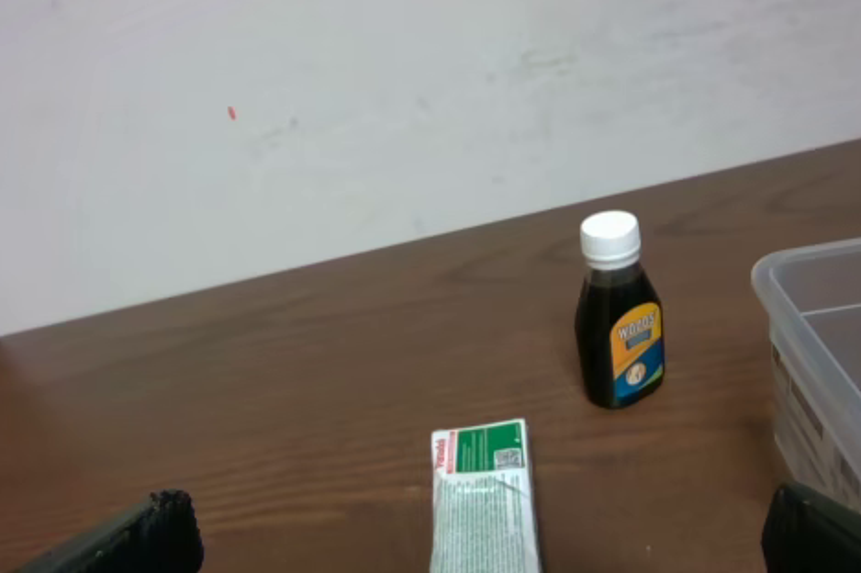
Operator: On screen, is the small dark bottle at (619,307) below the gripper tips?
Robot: no
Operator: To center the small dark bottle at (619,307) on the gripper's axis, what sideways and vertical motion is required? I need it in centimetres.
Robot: right: 8.1, down: 6.7
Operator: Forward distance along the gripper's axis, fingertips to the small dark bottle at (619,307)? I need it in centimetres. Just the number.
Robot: 21.2
